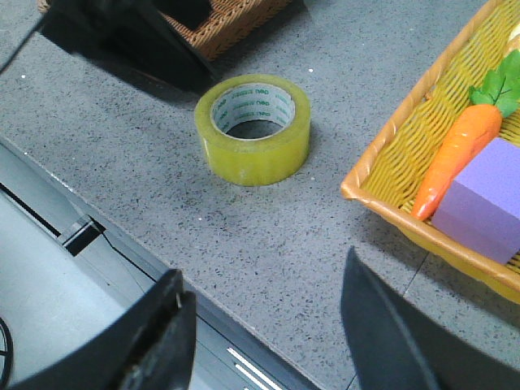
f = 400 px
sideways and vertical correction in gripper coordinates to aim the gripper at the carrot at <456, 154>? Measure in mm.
The alignment correction needed for the carrot at <456, 154> in the gripper's own frame is 164 mm to the right and 25 mm down.
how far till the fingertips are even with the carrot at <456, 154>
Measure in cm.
Along the tool axis, the carrot at <456, 154> sits beyond the tool tip by 23.3 cm.
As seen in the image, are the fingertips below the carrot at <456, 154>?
Yes.
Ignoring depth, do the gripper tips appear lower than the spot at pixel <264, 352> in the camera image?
No.
